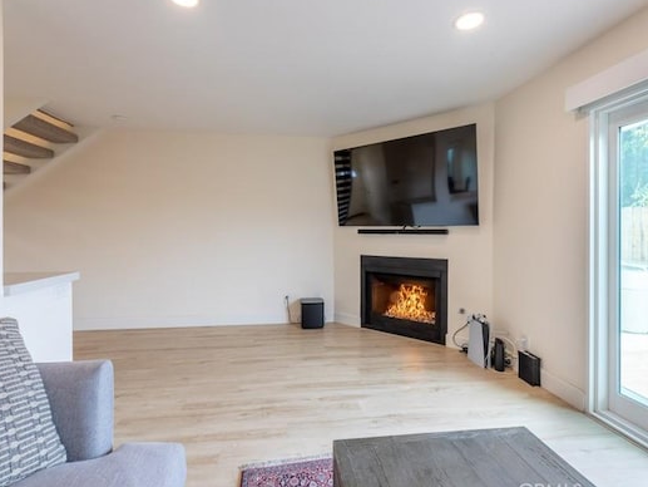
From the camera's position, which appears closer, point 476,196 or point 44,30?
point 44,30

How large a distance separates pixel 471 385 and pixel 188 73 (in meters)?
3.13

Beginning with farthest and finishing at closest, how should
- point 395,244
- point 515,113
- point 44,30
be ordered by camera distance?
point 395,244, point 515,113, point 44,30

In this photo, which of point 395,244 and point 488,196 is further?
point 395,244

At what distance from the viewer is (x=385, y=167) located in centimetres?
400

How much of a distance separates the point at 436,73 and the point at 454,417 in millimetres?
2364

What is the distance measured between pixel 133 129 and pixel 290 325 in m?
3.00

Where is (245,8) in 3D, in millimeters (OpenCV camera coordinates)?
(-404, -1210, 1879)

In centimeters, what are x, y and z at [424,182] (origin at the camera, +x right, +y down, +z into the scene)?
(101, -61, 369)

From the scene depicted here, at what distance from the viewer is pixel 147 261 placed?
4524 millimetres

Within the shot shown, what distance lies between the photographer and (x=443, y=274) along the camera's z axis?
383 centimetres

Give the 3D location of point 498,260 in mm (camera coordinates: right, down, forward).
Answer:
(1585, 151, 3353)

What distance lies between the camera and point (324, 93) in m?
3.12

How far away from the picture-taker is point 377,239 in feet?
14.3

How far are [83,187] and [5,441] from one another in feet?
13.1

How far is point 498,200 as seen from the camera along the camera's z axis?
331 centimetres

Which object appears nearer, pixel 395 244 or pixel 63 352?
pixel 63 352

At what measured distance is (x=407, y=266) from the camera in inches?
161

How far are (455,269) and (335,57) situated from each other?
2.34m

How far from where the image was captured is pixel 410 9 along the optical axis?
1874 mm

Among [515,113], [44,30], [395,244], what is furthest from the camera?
[395,244]

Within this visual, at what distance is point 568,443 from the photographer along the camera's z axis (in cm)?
205

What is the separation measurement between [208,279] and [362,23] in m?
3.50
